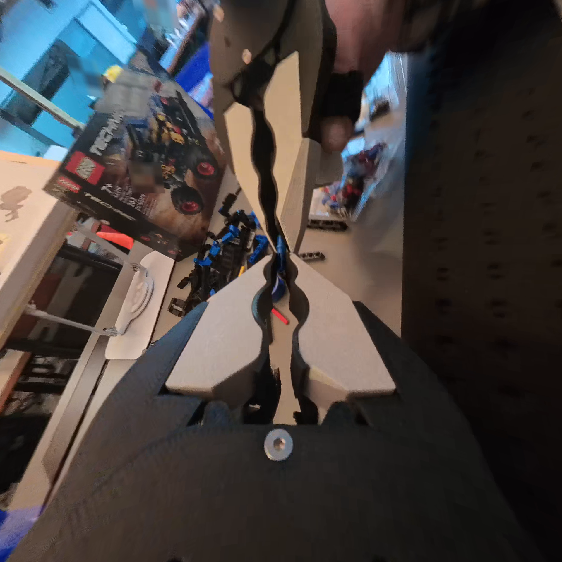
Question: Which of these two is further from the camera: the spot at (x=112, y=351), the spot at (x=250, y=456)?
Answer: The spot at (x=112, y=351) is the farther one.

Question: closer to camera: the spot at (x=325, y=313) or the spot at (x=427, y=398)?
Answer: The spot at (x=427, y=398) is closer.

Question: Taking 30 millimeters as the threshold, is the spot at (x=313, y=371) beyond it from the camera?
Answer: yes

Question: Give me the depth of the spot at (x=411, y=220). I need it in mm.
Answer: Somewhere near 178 millimeters.

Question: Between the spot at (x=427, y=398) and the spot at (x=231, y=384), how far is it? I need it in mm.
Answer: approx 52 millimeters

